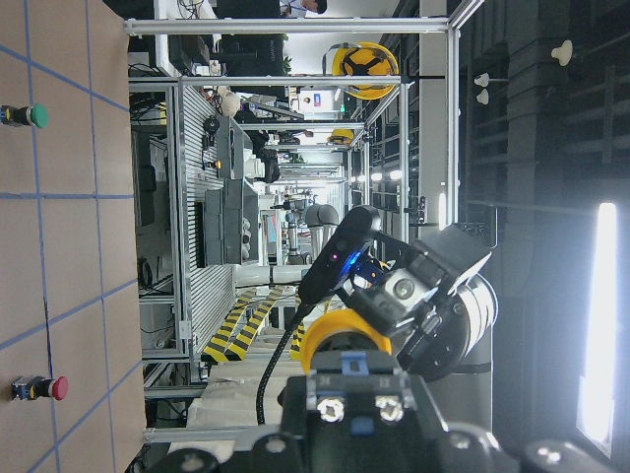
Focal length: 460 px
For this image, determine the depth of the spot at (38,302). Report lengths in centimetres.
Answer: 83.1
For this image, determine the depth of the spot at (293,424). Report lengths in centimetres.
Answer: 12.4
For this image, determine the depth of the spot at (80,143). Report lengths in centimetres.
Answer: 99.0
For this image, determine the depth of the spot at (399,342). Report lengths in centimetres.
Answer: 28.2
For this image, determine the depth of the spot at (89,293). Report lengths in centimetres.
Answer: 102.3
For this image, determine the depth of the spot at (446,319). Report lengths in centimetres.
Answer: 29.3
